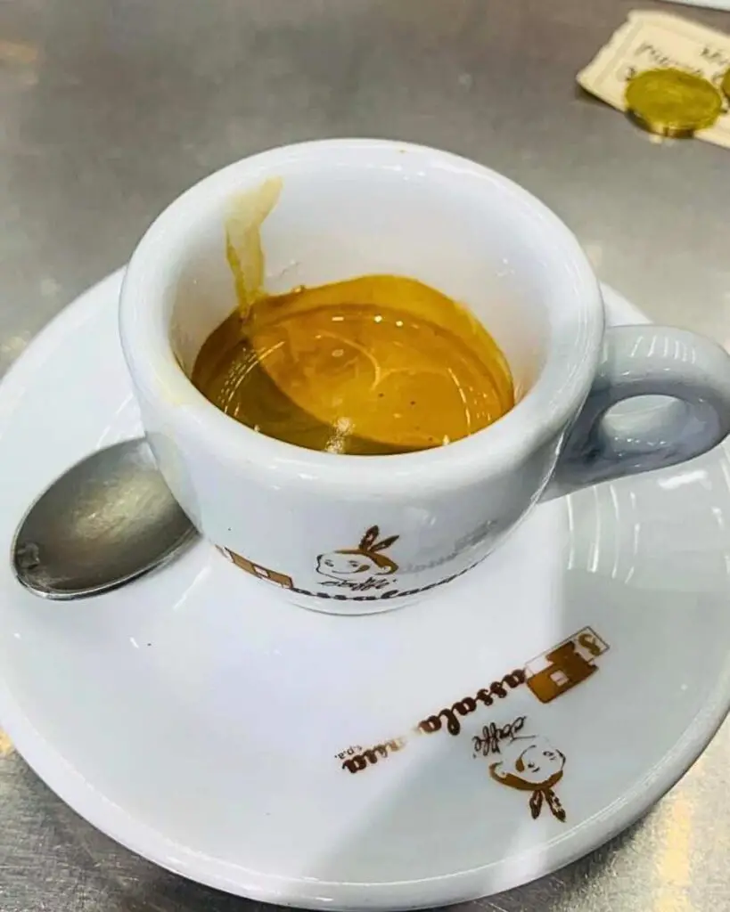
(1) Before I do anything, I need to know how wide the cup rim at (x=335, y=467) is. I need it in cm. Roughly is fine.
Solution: About 6 cm, judging by the image.
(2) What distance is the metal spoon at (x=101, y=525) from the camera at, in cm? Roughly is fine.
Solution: It's 24 cm away.
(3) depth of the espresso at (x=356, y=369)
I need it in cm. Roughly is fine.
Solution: I'd estimate 26 cm.
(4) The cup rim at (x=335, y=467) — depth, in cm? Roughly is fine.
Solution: It's 20 cm away.
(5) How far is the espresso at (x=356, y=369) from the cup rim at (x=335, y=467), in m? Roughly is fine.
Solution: Around 0.06 m, point to point.
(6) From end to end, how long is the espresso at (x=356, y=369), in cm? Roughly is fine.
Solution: I'd guess 5 cm.
